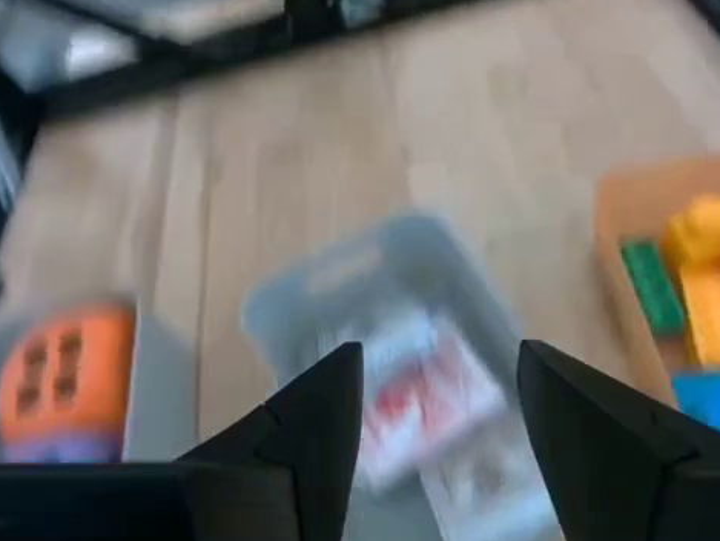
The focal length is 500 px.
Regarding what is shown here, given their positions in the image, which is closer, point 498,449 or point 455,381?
point 498,449

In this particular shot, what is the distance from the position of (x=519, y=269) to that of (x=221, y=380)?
23.5cm

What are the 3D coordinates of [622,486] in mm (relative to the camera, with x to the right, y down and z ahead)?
(35, 29, 63)

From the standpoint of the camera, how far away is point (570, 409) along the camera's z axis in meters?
0.077

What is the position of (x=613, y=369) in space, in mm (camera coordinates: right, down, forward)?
(161, 63, 304)

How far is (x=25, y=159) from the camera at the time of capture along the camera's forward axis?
1.962 feet

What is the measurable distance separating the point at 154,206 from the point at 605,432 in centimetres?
49.8

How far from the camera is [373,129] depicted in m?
0.476

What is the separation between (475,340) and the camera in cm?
32.2

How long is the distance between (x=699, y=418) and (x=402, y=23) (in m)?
0.490

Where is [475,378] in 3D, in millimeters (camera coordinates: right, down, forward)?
(67, 63, 285)

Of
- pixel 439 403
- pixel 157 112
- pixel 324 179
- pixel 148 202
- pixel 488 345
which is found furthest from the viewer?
pixel 157 112

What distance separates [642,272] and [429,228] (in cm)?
14.3

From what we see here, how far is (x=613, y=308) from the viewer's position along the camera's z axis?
322 millimetres

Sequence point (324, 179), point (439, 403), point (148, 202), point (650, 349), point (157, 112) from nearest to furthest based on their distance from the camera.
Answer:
point (650, 349) → point (439, 403) → point (324, 179) → point (148, 202) → point (157, 112)

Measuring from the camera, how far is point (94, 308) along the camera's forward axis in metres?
0.339

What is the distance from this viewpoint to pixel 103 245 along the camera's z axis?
1.596ft

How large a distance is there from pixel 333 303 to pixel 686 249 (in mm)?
228

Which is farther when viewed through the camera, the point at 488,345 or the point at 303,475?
the point at 488,345

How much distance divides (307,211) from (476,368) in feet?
0.726

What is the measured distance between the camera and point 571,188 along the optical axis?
1.264ft

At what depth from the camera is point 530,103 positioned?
444 millimetres

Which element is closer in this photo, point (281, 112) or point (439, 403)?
point (439, 403)
